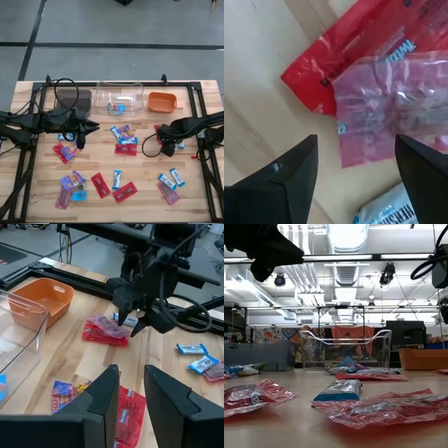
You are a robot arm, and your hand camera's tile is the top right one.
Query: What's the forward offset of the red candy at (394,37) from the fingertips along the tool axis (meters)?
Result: 0.016
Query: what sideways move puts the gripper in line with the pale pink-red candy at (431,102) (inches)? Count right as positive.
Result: 1.5
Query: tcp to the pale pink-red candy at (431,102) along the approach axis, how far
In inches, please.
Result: 0.4
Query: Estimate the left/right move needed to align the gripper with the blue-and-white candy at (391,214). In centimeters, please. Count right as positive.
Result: 1.9
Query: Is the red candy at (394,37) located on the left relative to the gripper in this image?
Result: Nope.
